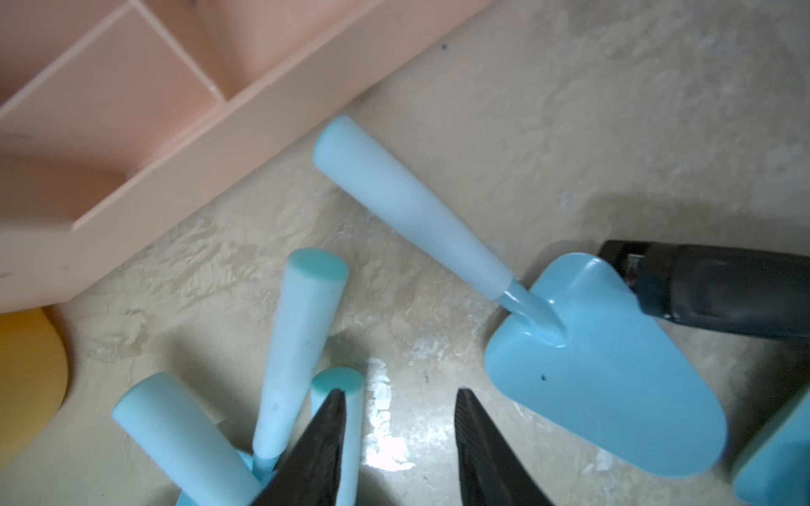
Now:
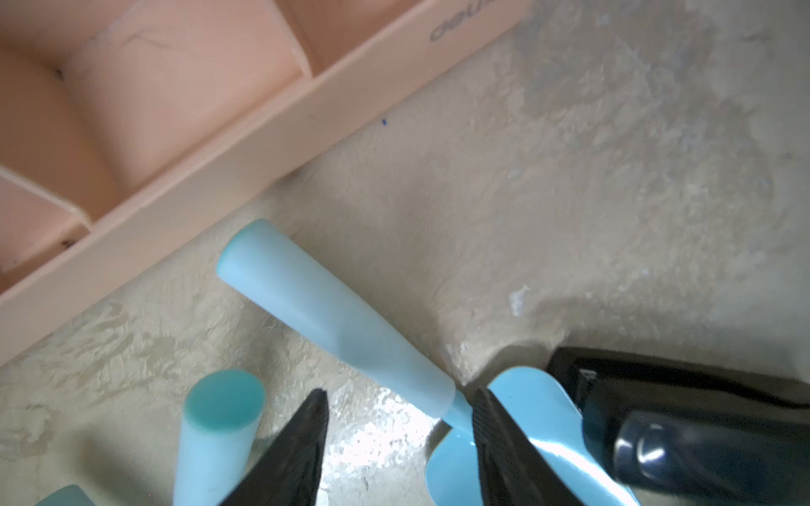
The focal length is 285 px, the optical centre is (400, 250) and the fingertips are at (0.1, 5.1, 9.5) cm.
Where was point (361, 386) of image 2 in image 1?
[422, 283]
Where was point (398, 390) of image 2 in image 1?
[461, 271]
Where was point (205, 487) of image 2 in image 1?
[299, 339]
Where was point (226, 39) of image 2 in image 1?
out of view
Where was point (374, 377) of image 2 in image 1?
[440, 256]
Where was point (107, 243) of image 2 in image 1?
[233, 125]
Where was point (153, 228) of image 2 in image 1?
[262, 122]
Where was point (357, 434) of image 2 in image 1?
[418, 329]
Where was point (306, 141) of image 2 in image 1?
[386, 52]
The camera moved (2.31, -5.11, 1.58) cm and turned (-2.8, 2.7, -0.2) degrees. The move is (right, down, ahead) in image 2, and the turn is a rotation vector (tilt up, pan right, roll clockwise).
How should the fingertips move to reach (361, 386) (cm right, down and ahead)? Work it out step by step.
Match in image 1: (422, 283)
Lens distortion: small
Without the rotation = (422, 283) rotated by (2.8, -2.7, 0.2) degrees = (408, 269)
Disparity in y = 269 - 386 = -117 px
Pixels from centre = 269 - 250 = 19 px
Depth = (focal length * move down - pixels from centre * move ahead) / disparity = (285 * (-5.11) - 19 * 1.58) / (-117) = (-1456.35 - 30.02) / (-117) = -1486.37 / (-117) = 12.7 cm
Right of the camera ≈ -1.7 cm
Down from the camera ≈ 5.6 cm
Offset = (right, down, depth) - fingertips = (-1.7, 5.6, 12.7) - (0.1, 5.1, 9.5) = (-1.8, 0.5, 3.2) cm
Between the fingers? no
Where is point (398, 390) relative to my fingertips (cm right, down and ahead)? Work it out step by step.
Match in image 1: (461, 271)
Lens distortion: small
Without the rotation = (461, 271) rotated by (2.8, -2.7, 0.2) degrees = (447, 257)
Disparity in y = 257 - 390 = -133 px
Pixels from centre = 257 - 250 = 7 px
Depth = (focal length * move down - pixels from centre * move ahead) / disparity = (285 * (-5.11) - 7 * 1.58) / (-133) = (-1456.35 - 11.06) / (-133) = -1467.41 / (-133) = 11.0 cm
Right of the camera ≈ -0.1 cm
Down from the camera ≈ 5.1 cm
Offset = (right, down, depth) - fingertips = (-0.1, 5.1, 11.0) - (0.1, 5.1, 9.5) = (-0.2, 0.0, 1.5) cm
Between the fingers? maybe
